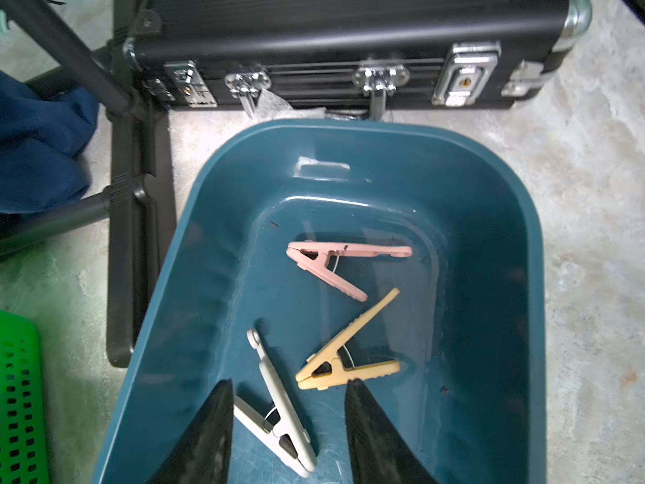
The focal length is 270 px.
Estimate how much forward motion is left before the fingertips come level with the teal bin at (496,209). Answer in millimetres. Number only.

64

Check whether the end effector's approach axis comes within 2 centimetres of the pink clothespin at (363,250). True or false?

false

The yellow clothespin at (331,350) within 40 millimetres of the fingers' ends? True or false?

false

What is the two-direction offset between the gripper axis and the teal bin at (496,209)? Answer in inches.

4.1 right and 1.6 up

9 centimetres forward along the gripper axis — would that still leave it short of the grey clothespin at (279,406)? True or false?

false

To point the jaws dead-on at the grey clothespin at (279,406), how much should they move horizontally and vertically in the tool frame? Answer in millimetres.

3 left and 65 down

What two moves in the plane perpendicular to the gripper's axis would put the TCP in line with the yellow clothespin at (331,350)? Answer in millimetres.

28 right and 43 down

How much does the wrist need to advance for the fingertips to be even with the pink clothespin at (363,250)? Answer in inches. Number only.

3.7

